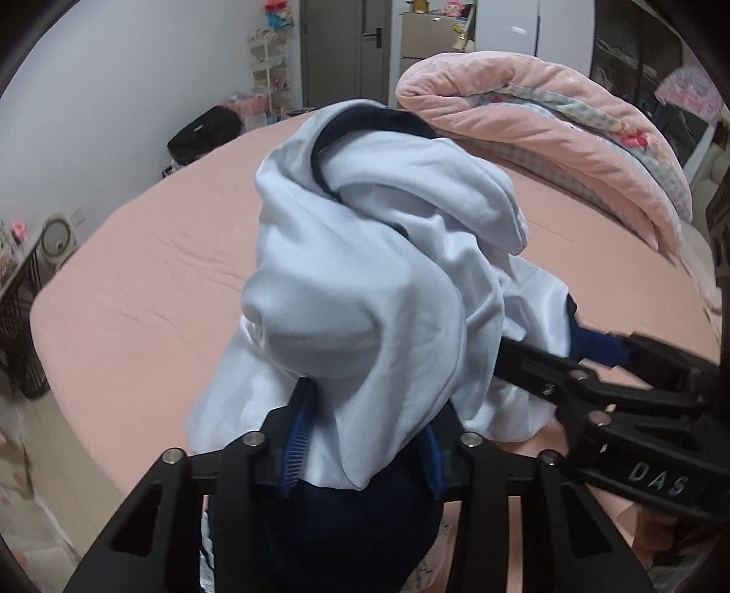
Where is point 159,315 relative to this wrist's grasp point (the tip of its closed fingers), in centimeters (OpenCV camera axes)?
(-21.5, -2.9, 11.4)

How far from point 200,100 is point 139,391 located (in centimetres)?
211.8

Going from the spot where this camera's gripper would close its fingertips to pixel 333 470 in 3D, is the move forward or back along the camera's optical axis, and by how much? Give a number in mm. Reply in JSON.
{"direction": "back", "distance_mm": 35}

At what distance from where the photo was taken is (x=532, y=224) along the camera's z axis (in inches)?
15.79

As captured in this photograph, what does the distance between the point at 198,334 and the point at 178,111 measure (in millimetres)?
1973

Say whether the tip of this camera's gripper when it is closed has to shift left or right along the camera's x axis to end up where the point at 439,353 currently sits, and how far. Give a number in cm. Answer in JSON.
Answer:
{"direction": "right", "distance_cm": 2.6}

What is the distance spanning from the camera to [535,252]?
348 millimetres

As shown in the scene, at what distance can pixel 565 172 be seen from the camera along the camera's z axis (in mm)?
528

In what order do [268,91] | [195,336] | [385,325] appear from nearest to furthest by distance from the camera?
[385,325]
[195,336]
[268,91]

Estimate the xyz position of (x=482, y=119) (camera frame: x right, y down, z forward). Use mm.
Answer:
(298, -469, 522)

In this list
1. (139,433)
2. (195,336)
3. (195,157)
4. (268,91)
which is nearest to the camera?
(139,433)

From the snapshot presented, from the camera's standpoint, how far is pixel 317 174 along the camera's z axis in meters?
0.106

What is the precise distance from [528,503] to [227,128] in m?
2.041

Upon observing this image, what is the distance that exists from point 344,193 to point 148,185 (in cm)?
195.9

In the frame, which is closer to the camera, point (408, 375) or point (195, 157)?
point (408, 375)

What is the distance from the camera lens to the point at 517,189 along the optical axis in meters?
0.494

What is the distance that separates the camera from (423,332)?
89 mm

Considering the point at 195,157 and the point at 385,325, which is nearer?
the point at 385,325

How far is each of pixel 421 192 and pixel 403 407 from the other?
75 millimetres

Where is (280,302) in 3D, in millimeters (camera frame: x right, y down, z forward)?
(-27, -3, 92)

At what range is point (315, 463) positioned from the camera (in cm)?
9.7

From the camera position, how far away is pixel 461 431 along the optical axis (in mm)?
82

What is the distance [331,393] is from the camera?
0.337 feet

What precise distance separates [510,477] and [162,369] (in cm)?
26.7

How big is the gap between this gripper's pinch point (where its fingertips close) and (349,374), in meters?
0.037

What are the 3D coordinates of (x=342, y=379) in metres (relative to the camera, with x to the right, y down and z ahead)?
(-0.006, 0.025, 0.099)

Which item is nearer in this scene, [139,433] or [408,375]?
[408,375]
